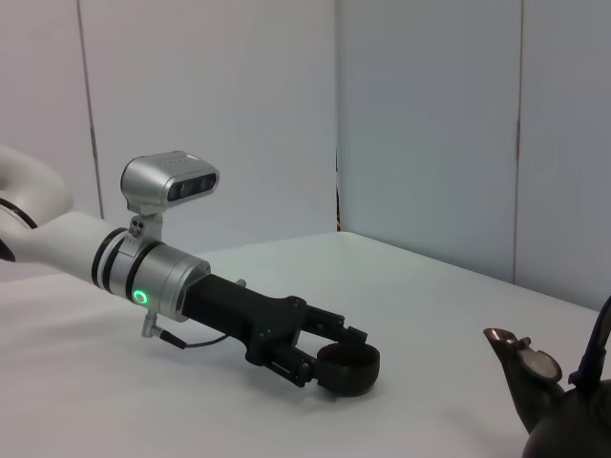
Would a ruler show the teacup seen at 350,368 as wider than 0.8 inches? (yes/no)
Yes
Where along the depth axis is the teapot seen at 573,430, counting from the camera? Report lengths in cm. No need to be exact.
27 centimetres
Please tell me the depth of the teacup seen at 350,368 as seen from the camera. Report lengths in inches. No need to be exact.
18 inches
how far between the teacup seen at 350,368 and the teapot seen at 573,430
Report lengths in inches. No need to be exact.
8 inches
